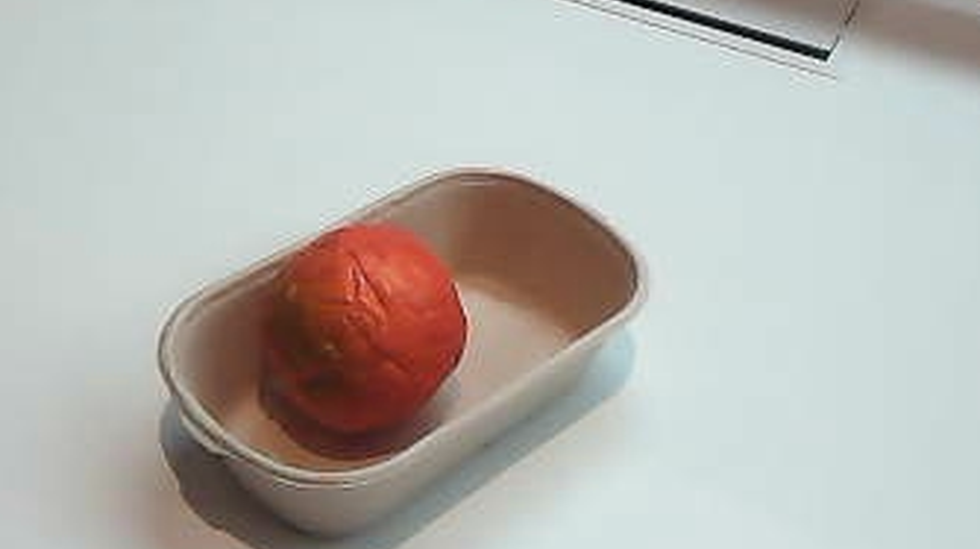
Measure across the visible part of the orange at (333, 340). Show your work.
Physical size ≈ 7.4 cm
Endpoints: (262, 340), (467, 340)
Size in the image = 467 - 262 = 205 px
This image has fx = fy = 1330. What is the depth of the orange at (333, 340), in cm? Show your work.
Depth = focal length × physical size / size in the image = 1330 × 7.4 / 205 = 48.0 cm
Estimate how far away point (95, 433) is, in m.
0.498
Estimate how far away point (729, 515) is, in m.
0.488
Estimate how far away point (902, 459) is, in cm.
51.6
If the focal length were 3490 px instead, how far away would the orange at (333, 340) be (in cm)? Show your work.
Depth = focal length × physical size / size in the image = 3490 × 7.4 / 205 = 126.0 cm
